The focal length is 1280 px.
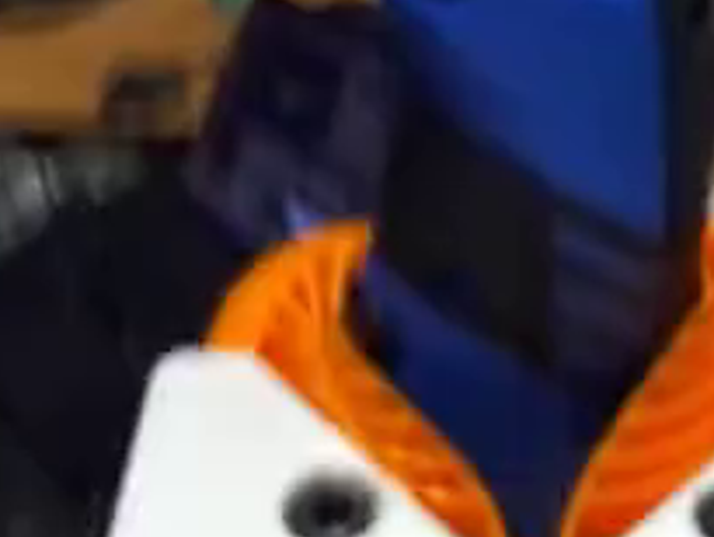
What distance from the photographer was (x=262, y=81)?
1103mm

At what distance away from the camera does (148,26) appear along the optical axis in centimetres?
189.1

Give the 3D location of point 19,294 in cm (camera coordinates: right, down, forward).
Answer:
(-27.7, 1.9, 109.9)

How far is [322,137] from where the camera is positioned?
1.03 m

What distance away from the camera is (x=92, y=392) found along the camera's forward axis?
3.239 ft

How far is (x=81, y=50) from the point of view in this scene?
1840 millimetres

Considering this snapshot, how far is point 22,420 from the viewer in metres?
0.98

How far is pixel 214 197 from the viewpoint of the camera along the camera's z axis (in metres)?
1.11

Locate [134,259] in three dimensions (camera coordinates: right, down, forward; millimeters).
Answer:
(-185, -9, 1100)

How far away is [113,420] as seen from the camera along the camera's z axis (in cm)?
95.9

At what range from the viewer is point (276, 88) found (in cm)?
108.4

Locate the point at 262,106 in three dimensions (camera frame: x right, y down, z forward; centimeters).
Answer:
(-7.9, -13.9, 109.6)
